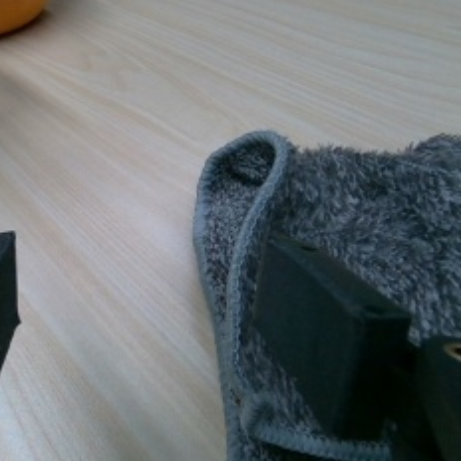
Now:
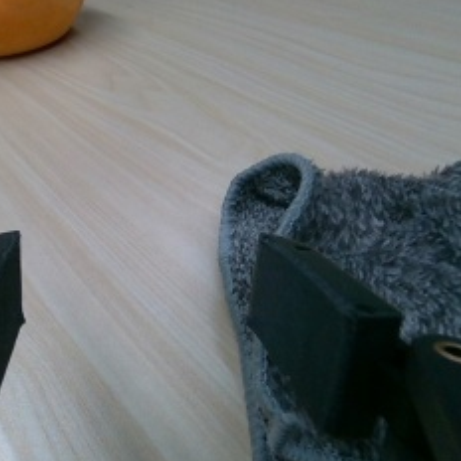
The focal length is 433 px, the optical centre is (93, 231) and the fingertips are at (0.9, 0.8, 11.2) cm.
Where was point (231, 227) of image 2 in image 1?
[206, 207]
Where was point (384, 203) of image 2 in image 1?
[359, 180]
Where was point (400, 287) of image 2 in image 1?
[374, 264]
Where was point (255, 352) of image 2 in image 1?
[229, 333]
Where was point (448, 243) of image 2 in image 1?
[420, 219]
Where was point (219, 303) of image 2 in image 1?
[194, 283]
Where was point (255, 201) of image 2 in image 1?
[230, 180]
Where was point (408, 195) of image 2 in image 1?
[382, 172]
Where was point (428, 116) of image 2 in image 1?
[403, 93]
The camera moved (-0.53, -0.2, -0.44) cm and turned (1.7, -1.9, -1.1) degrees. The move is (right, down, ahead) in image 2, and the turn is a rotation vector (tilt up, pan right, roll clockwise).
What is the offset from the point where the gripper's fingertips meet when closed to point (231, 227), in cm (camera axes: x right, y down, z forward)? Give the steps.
Match in image 1: (206, 207)
Lens distortion: small
Without the rotation = (206, 207) rotated by (-1.7, 1.9, 1.1) degrees = (222, 222)
Disparity in x = 222 - 231 = -9 px, too small to triangulate
Depth ≈ 17.4 cm
Right of the camera = (x - centre x) * depth / focal length = (231 - 93) * 17.4 / 433 = 5.5 cm
Down from the camera = (y - centre y) * depth / focal length = (227 - 231) * 17.4 / 433 = -0.2 cm
Offset = (right, down, depth) - fingertips = (5.5, -0.2, 17.4) - (0.9, 0.8, 11.2) = (4.6, -1.0, 6.2) cm
Would closing now pinch that exact spot? no
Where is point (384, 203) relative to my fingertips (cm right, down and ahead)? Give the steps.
Match in image 1: (359, 180)
Lens distortion: small
Without the rotation = (359, 180) rotated by (-1.7, 1.9, 1.1) degrees = (379, 197)
Disparity in y = 197 - 203 = -6 px, too small to triangulate
Depth ≈ 16.5 cm
Right of the camera = (x - centre x) * depth / focal length = (384 - 93) * 16.5 / 433 = 11.1 cm
Down from the camera = (y - centre y) * depth / focal length = (203 - 231) * 16.5 / 433 = -1.1 cm
Offset = (right, down, depth) - fingertips = (11.1, -1.1, 16.5) - (0.9, 0.8, 11.2) = (10.2, -1.9, 5.3) cm
Would closing now pinch that exact spot? no
